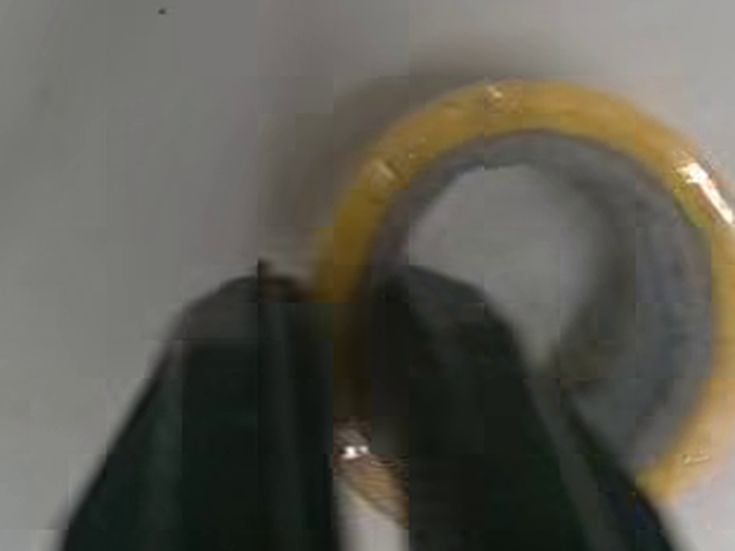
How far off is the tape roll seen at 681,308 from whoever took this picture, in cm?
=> 10.2 cm
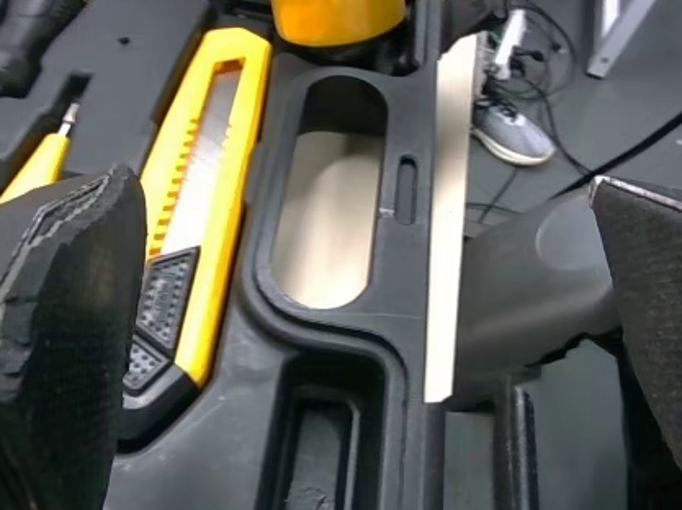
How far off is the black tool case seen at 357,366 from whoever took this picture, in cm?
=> 15.4 cm
